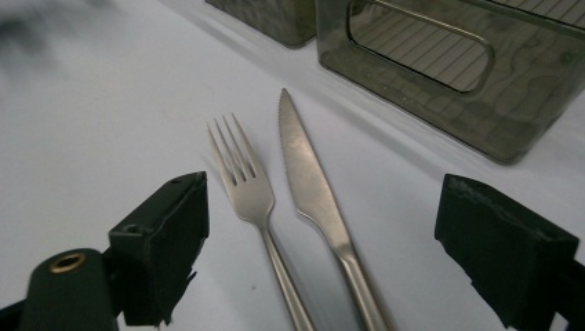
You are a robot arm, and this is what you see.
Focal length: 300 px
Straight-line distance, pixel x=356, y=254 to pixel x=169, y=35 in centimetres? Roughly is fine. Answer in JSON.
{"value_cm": 26}

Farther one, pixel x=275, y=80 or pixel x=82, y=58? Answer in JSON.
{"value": "pixel x=82, y=58"}

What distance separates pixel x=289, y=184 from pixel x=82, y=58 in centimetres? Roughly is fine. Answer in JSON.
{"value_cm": 25}

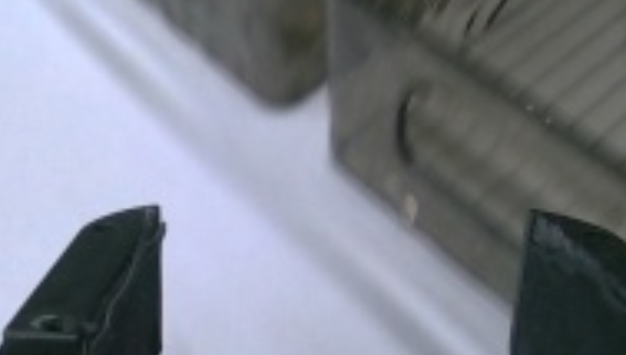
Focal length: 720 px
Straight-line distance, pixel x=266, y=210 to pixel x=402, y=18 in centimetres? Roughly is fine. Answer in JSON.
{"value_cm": 8}

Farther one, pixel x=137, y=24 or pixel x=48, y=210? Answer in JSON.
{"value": "pixel x=137, y=24"}

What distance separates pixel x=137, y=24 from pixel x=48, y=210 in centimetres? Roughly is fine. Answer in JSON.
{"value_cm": 9}

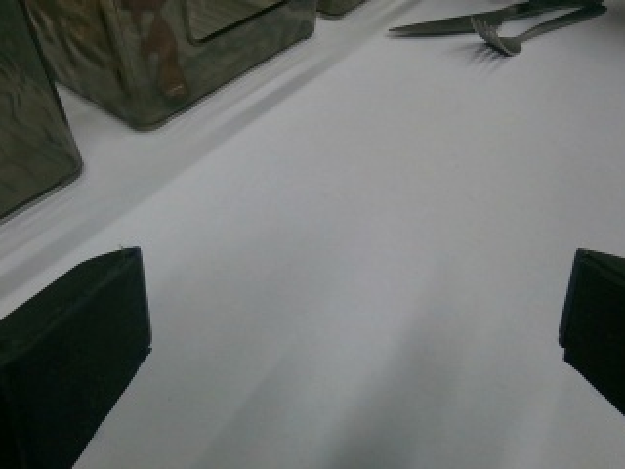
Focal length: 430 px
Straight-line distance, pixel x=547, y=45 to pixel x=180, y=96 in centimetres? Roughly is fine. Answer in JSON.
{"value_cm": 27}

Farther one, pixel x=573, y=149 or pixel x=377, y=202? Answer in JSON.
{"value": "pixel x=573, y=149"}

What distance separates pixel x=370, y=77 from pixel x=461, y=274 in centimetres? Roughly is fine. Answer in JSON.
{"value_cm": 15}

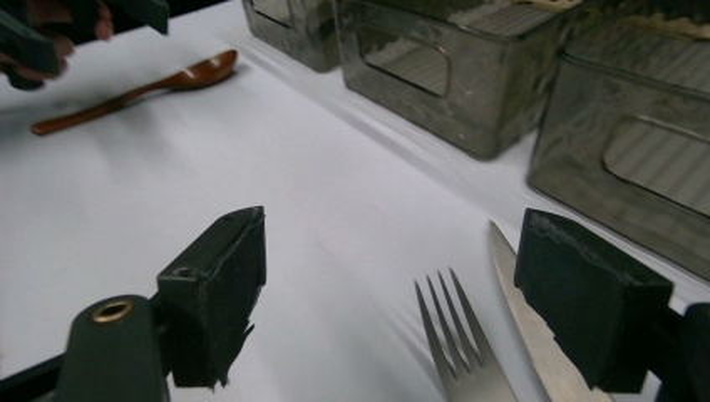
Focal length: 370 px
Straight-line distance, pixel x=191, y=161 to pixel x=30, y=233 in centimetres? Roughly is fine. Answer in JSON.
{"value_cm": 11}

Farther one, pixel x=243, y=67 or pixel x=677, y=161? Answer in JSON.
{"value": "pixel x=243, y=67"}

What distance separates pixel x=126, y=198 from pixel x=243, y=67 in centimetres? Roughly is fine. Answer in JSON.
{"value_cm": 18}

